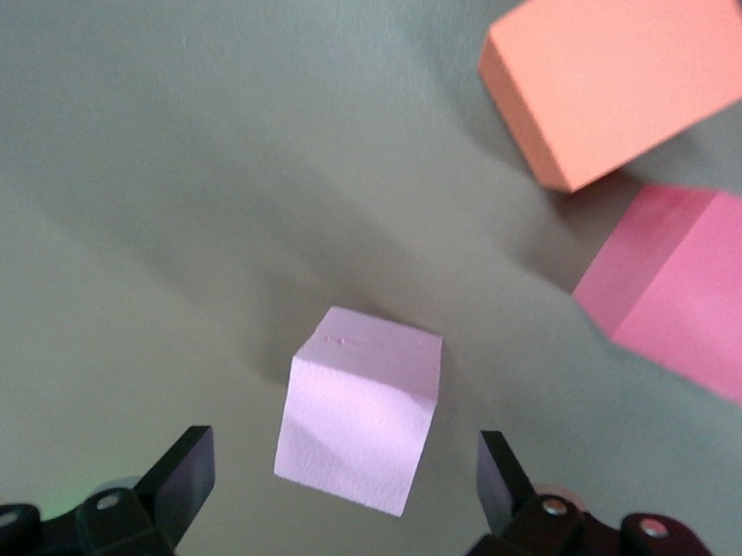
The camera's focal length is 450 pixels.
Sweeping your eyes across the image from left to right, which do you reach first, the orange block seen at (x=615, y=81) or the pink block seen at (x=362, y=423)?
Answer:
The pink block
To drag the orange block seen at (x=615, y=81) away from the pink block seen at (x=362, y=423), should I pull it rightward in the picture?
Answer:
Yes
